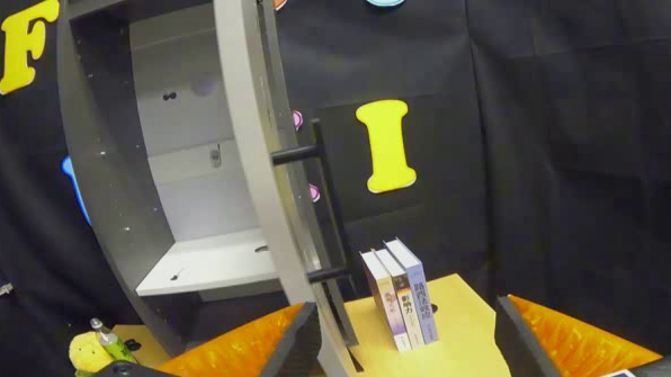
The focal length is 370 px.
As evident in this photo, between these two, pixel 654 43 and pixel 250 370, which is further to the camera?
pixel 654 43

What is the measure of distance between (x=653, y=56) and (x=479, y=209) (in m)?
0.720

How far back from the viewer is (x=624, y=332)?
2.333 ft

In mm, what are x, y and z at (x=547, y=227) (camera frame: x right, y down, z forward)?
(604, 147, 940)

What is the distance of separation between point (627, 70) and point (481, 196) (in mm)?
614

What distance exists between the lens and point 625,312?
70.6cm

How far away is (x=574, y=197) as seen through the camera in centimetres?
82.2

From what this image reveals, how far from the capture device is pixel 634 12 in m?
0.491

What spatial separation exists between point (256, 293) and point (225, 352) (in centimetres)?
84.4

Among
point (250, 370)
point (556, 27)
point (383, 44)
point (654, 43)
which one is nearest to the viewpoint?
point (250, 370)

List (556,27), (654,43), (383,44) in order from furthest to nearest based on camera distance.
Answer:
1. (383,44)
2. (556,27)
3. (654,43)

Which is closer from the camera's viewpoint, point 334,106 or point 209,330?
point 209,330

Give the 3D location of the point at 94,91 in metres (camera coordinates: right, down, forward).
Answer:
(-0.474, -0.187, 0.573)

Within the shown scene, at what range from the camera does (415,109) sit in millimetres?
983

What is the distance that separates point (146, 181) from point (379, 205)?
0.613 m

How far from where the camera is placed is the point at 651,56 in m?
0.498

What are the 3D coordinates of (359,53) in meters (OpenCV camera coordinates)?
(0.055, -0.415, 0.932)

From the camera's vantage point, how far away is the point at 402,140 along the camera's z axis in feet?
3.263

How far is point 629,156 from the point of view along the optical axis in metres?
0.631

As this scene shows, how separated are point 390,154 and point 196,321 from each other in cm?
71.1

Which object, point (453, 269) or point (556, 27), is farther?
point (453, 269)

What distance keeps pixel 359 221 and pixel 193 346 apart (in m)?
0.583

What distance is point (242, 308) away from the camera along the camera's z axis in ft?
2.723
